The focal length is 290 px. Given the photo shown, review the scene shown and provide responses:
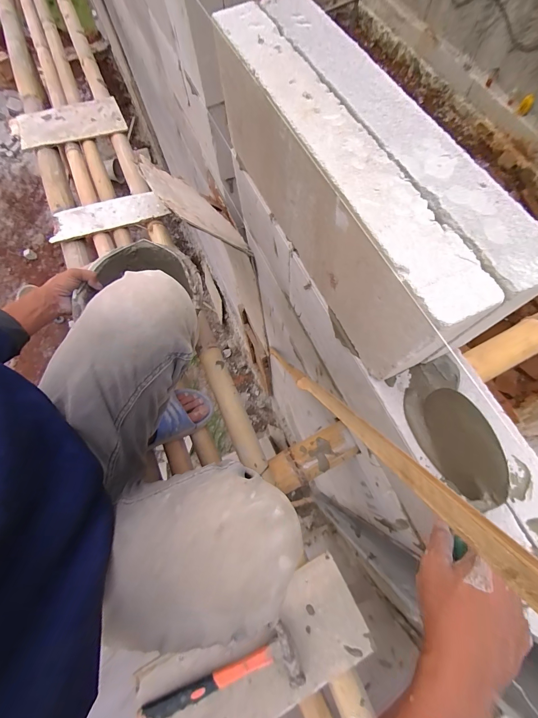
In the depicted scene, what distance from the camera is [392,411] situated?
0.446 m

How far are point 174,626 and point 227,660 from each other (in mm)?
436

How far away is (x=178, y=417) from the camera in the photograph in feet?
2.209

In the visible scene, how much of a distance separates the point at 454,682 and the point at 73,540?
329 mm

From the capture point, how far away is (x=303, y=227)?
1.524 feet

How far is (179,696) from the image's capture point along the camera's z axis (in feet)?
1.627

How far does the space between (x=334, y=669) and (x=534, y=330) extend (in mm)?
883

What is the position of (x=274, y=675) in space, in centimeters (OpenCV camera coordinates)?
(1.0, 56.2, 52.1)

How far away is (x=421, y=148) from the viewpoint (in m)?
0.338

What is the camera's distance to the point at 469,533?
23.0 cm

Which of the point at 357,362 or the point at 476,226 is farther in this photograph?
the point at 357,362

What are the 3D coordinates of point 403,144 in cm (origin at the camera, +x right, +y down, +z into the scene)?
(15.8, -25.1, 34.3)

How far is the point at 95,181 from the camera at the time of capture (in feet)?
3.338

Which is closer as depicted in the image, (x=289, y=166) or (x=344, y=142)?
(x=344, y=142)

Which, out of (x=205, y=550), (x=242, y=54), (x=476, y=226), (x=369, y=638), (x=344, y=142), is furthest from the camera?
(x=369, y=638)

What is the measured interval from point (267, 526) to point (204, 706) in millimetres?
560

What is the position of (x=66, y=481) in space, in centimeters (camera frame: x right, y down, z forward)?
(-20.1, 12.1, 28.9)

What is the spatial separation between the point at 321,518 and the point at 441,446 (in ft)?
7.120

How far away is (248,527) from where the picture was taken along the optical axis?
8.77 inches

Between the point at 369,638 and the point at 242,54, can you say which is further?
the point at 369,638

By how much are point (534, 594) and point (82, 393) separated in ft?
1.401

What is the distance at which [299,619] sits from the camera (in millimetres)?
548

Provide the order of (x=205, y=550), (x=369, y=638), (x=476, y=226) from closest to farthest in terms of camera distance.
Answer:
(x=205, y=550) < (x=476, y=226) < (x=369, y=638)
